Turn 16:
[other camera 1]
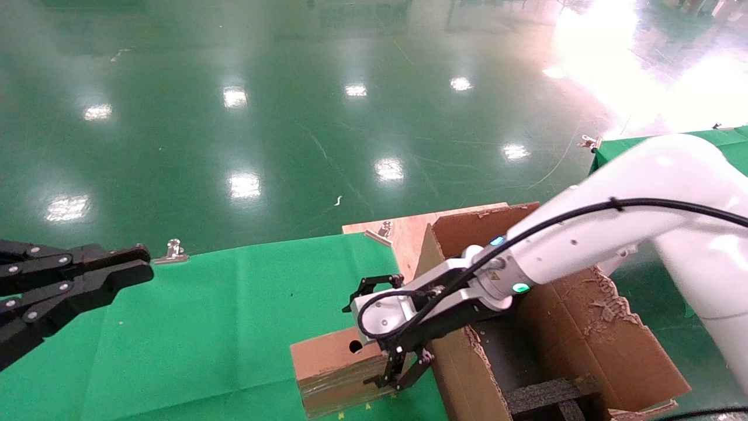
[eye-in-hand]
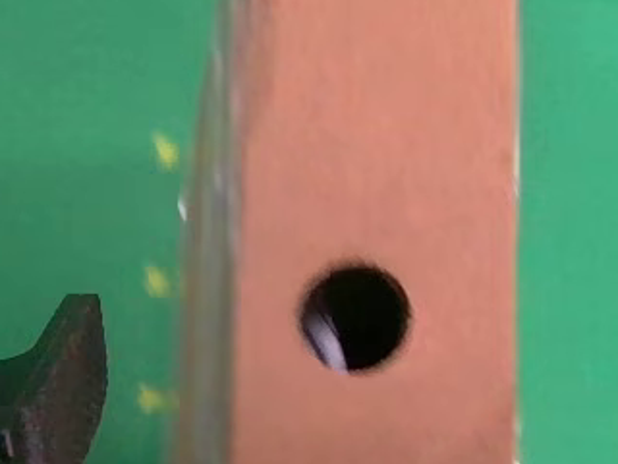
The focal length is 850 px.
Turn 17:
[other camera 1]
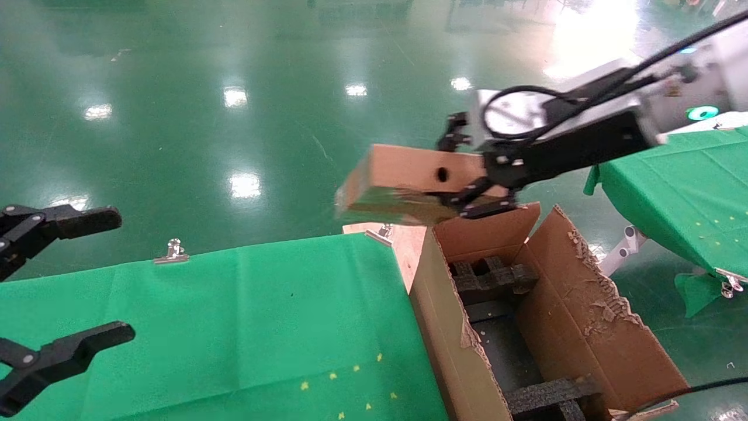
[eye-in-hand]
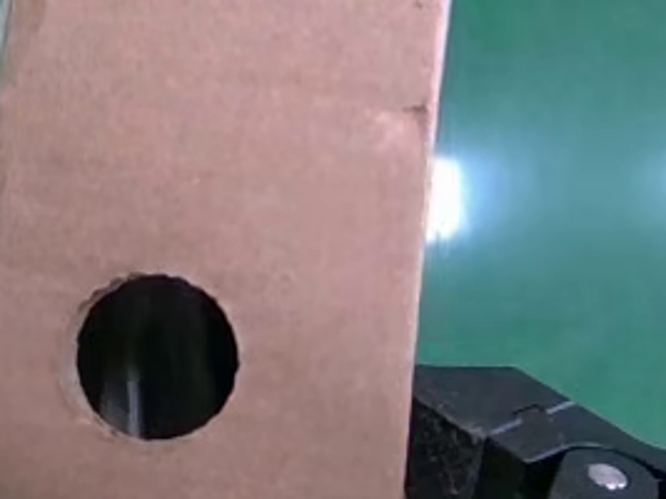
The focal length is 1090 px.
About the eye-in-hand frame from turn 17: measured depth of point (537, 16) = 82 cm.
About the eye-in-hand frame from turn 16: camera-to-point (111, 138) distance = 39 cm.
